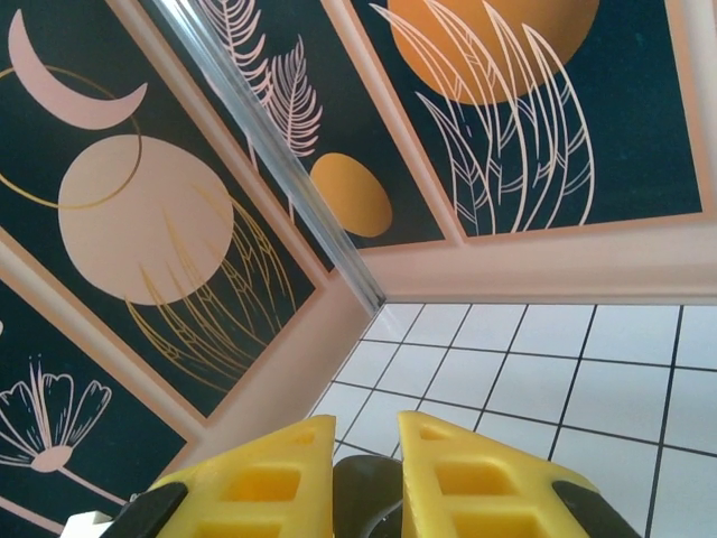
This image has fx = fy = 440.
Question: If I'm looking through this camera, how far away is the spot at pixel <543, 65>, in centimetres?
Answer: 48.4 cm

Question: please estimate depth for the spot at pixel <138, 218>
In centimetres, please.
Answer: 65.0 cm

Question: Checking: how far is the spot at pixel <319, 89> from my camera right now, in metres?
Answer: 0.672 m

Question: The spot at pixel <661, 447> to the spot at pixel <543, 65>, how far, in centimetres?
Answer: 41.9 cm

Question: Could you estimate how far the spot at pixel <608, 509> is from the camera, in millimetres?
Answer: 57 mm

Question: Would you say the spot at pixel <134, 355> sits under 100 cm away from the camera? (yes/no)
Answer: Yes

